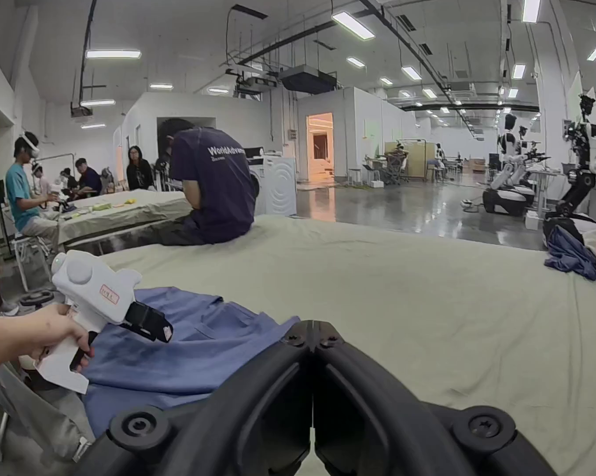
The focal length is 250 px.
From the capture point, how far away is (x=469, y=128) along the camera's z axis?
5.739 metres

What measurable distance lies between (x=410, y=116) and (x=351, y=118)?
200.7cm

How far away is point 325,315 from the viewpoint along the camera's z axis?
0.504 m

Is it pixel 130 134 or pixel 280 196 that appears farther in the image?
pixel 130 134

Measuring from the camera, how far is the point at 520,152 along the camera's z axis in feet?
8.747

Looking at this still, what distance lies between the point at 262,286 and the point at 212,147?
24.39 inches

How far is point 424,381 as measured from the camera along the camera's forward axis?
0.305 m

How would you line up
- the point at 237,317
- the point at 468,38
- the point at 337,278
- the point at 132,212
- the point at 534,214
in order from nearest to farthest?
the point at 237,317
the point at 337,278
the point at 132,212
the point at 534,214
the point at 468,38

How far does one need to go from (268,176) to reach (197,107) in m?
5.037

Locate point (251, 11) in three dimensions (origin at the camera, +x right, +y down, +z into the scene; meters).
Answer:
(-1.296, -5.650, 4.500)

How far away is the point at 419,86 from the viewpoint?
6.374 m

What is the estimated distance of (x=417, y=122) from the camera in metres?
6.716

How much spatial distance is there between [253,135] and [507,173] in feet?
22.951

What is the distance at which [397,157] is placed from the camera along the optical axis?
634.0cm

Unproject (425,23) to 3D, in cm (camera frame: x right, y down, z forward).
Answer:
(346.8, -592.7, 455.9)

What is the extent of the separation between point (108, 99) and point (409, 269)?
919.6 centimetres

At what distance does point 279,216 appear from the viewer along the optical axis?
1.459m

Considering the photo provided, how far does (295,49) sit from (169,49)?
366.4 cm

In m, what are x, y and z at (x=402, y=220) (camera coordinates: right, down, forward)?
(1.393, -0.217, 3.131)

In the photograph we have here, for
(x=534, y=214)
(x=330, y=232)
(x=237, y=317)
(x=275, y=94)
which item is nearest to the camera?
(x=237, y=317)

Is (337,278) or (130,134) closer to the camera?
(337,278)

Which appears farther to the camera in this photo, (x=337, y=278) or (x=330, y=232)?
(x=330, y=232)

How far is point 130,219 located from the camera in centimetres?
146.6
